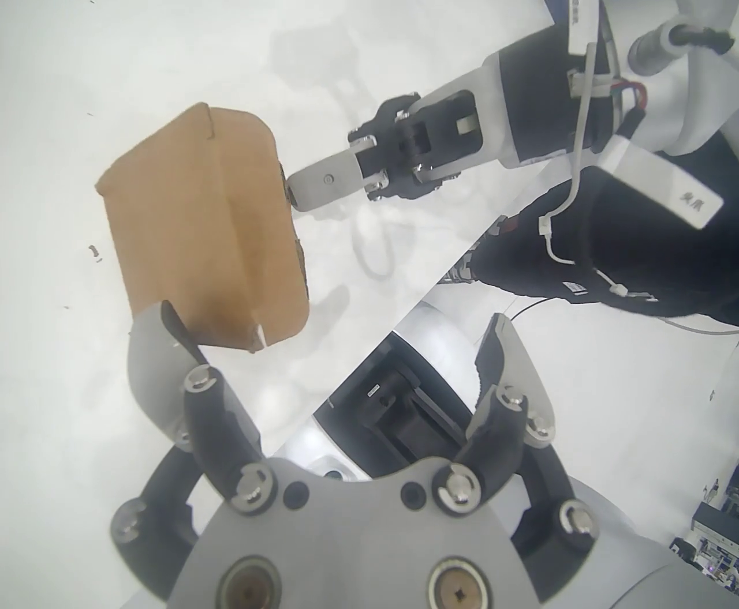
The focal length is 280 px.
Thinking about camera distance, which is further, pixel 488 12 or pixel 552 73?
pixel 488 12

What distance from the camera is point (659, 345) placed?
6.583 ft

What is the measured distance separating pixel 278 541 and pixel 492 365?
8.7cm

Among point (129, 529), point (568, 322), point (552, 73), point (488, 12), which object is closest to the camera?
point (129, 529)

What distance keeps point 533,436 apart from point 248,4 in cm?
31.2

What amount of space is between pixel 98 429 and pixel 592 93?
348mm

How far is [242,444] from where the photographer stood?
67 millimetres

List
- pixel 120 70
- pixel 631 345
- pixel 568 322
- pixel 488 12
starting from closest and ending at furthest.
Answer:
pixel 120 70 → pixel 488 12 → pixel 568 322 → pixel 631 345

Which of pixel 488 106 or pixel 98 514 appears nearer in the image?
pixel 488 106

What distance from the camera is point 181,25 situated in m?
0.175

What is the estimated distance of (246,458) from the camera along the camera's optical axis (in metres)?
0.065

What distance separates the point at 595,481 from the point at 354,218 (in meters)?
2.691

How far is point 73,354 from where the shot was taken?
0.600ft

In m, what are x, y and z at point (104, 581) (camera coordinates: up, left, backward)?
(-0.244, 0.224, -0.208)

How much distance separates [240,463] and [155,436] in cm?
21.2

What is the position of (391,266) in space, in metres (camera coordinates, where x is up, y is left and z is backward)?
(0.036, -0.031, -0.266)

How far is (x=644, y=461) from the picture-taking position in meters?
2.053

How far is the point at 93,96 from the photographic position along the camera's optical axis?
0.164 metres

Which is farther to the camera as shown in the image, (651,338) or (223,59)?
(651,338)

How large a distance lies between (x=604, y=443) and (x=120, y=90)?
2741mm

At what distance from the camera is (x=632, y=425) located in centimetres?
193.3

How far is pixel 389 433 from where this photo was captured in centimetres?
77.1

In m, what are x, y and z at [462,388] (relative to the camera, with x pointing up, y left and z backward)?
(-0.239, -0.291, -0.770)
